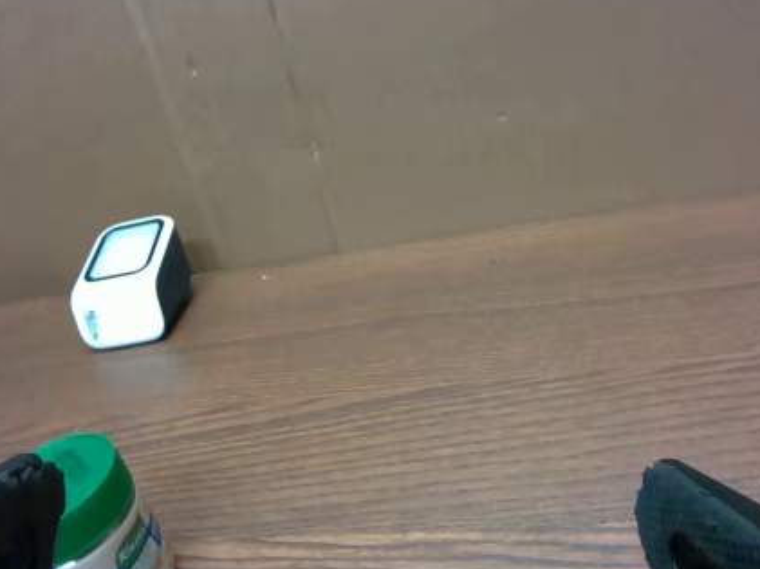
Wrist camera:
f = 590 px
Q1. If the camera focused exactly on the green-lidded jar near (x=111, y=557), would the white barcode scanner near (x=132, y=289) be blurred because it lies in front of the focus or behind the focus?
A1. Behind the focus

Q2. To slide the white barcode scanner near (x=132, y=289) away from the centre of the photo, which side of it should I push, left or right?
A2. Right

Q3. From the viewpoint of someone looking back toward the camera, is the green-lidded jar near (x=111, y=557) on their left or right?
A3. Right

Q4. If a ripple spread out evenly in all directions from the camera, which object would it pass second, the green-lidded jar near (x=111, y=557) or the white barcode scanner near (x=132, y=289)?
A4. The white barcode scanner

